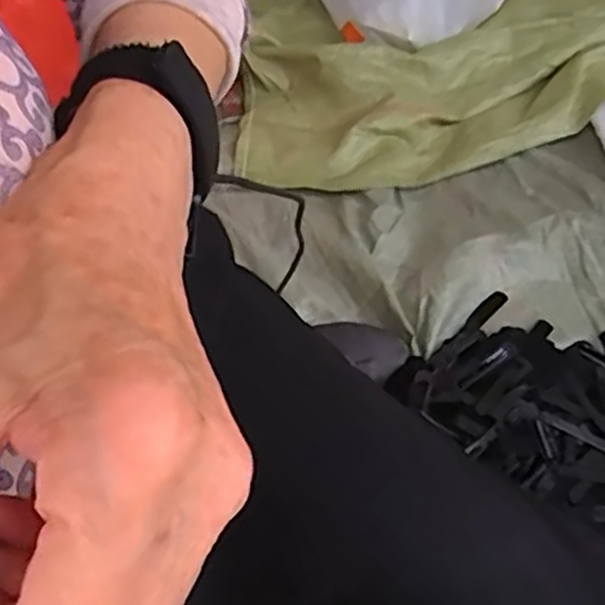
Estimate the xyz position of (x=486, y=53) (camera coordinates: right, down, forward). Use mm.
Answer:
(262, -354, 1042)

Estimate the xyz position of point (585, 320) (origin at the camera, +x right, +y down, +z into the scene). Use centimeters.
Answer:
(30.6, 1.9, 81.3)

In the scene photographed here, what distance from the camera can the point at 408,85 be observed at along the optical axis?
988 millimetres

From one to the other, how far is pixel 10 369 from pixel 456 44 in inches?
38.36

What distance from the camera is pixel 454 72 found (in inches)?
40.16

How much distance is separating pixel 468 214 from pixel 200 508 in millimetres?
786

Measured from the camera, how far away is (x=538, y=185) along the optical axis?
0.930 metres

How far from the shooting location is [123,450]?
5.59 inches

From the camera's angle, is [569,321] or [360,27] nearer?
[569,321]

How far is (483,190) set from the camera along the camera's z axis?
36.21 inches

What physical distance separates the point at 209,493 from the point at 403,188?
0.795 metres

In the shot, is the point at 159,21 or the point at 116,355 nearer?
the point at 116,355

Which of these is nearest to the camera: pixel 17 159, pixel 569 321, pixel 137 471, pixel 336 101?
pixel 137 471

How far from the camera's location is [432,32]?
108.7 centimetres

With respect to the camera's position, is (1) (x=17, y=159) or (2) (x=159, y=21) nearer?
(1) (x=17, y=159)

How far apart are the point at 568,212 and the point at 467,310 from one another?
191 mm

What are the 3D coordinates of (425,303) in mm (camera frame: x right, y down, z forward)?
(131, 1, 802)

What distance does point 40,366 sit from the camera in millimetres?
156

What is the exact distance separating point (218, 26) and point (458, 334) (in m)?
0.552

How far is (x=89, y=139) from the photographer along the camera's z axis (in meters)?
0.209

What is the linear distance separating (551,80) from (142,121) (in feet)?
2.934

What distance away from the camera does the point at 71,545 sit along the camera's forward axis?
0.142m

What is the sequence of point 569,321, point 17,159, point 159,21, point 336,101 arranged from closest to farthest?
point 17,159 → point 159,21 → point 569,321 → point 336,101
